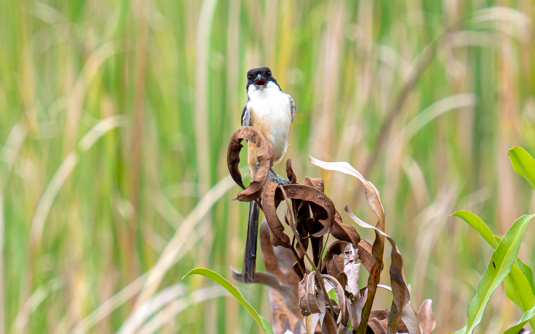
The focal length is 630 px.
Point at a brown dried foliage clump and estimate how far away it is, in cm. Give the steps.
Position in the image: (328, 269)
Edges: (232, 136), (384, 333)
Span in the image = sqrt((384 - 232)**2 + (333 - 136)**2) = 249 px
True span ~ 28.6 cm
Depth = focal length * true span / span in the image = 630 * 28.6 / 249 = 72.4 cm
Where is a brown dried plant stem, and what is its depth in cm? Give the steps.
Position in the image: (308, 258)
Edges: (280, 185), (335, 322)
Span in the image = sqrt((335 - 280)**2 + (322 - 185)**2) = 148 px
True span ~ 16.2 cm
Depth = focal length * true span / span in the image = 630 * 16.2 / 148 = 69.0 cm
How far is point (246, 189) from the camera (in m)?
0.736
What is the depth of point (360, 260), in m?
0.727
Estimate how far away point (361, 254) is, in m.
0.724
